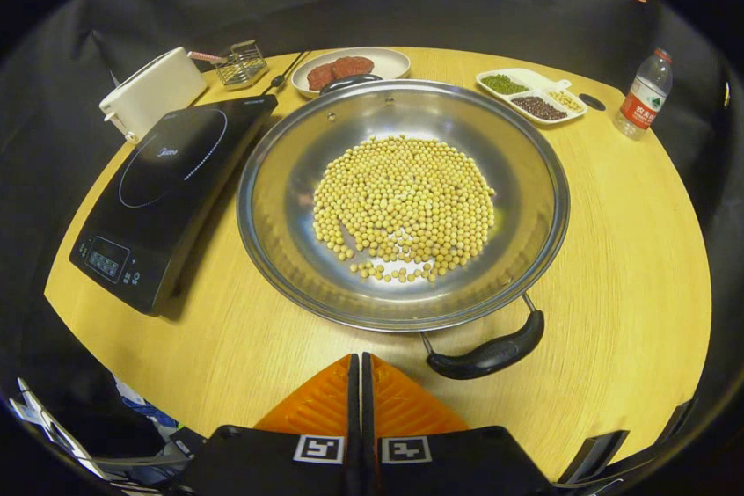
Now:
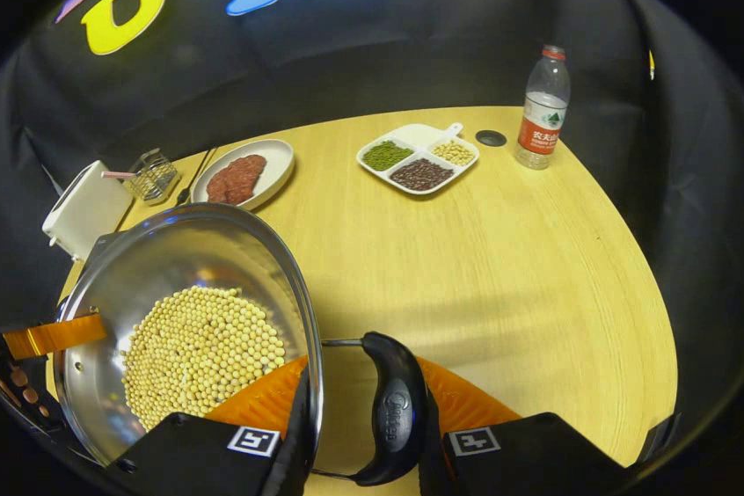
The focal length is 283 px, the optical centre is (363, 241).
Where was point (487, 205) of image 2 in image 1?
[593, 150]
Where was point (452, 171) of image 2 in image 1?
[565, 114]
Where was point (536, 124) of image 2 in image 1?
[641, 101]
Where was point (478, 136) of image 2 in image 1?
[581, 97]
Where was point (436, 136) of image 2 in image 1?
[547, 84]
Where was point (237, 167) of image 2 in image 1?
[344, 63]
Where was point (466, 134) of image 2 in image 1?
[572, 91]
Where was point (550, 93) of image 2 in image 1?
[654, 83]
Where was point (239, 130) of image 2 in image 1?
[341, 39]
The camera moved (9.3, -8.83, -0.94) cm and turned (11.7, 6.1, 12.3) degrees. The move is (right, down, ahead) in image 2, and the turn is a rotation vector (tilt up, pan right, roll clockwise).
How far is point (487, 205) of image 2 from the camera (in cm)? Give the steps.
In image 1: (593, 150)
Lens distortion: too large to triangulate
Estimated depth: about 34.8 cm
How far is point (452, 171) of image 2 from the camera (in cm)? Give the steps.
In image 1: (565, 114)
Lens distortion: too large to triangulate
Estimated depth: about 38.4 cm
